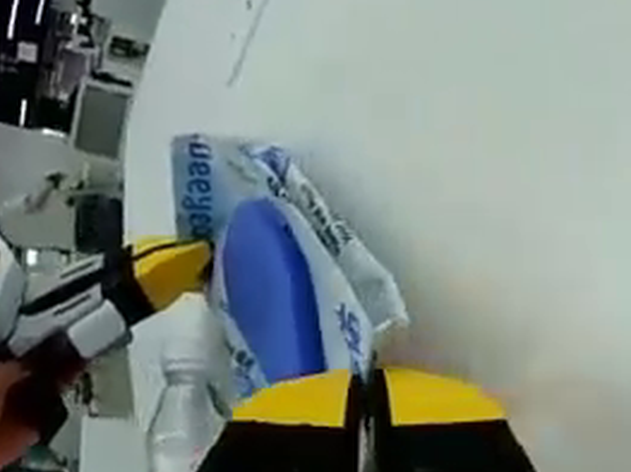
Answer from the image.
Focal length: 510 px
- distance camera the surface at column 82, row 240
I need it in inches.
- Close to 140.7 inches.
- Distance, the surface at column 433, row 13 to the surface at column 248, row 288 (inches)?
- My estimate is 5.0 inches.
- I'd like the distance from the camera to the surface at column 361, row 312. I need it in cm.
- Maybe 13.5 centimetres.
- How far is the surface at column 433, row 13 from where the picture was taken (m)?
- Depth: 0.160 metres.
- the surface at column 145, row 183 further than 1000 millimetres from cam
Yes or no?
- No
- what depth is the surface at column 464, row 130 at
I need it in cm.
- Around 14.4 centimetres.
